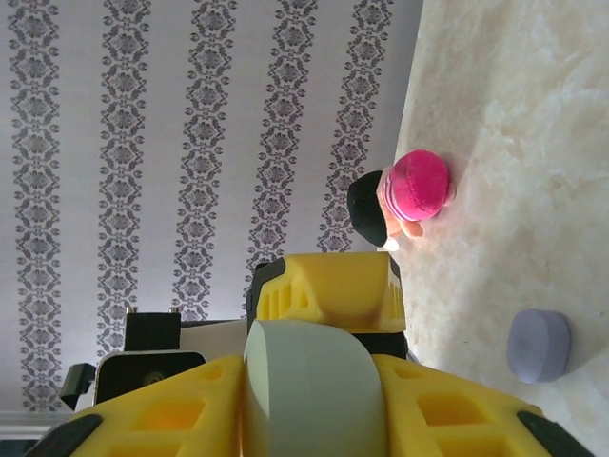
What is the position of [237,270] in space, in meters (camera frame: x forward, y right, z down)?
(0.730, -0.131, 0.075)

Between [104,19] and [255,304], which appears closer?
[255,304]

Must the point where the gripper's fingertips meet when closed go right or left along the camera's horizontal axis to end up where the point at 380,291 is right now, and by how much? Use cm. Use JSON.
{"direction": "right", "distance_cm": 2.0}

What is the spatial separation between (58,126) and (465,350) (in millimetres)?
695

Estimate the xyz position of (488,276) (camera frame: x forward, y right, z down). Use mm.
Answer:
(388, 192, 46)

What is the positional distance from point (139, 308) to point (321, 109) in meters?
0.511

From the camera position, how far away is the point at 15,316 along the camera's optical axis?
683mm

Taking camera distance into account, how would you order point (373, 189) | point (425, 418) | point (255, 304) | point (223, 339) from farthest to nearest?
point (373, 189) > point (223, 339) > point (255, 304) > point (425, 418)

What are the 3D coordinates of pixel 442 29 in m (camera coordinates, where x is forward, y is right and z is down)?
(0.538, 0.199, -0.294)

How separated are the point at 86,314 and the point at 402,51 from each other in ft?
2.514

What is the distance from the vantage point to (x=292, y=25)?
640mm

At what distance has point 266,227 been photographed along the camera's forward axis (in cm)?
71.8

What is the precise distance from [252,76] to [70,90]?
0.298m

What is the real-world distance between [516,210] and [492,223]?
0.114 ft

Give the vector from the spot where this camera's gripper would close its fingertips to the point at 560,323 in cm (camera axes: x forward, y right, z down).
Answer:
(19.1, 19.6, 3.4)

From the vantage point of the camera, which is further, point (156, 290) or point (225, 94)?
point (156, 290)

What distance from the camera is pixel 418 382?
2.95 inches

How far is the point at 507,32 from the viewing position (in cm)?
39.7

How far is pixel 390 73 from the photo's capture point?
0.683 meters

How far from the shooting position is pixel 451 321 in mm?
444

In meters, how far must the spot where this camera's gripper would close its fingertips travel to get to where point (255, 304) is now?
0.060

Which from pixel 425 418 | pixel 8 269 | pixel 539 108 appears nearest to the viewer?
pixel 425 418

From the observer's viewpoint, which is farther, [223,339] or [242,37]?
[242,37]

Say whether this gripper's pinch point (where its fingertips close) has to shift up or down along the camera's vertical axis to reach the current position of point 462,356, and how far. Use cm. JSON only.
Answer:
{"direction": "down", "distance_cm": 10.3}

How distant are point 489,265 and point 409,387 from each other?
360 millimetres

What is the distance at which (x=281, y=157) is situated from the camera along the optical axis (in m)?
0.691

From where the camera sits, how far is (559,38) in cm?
32.8
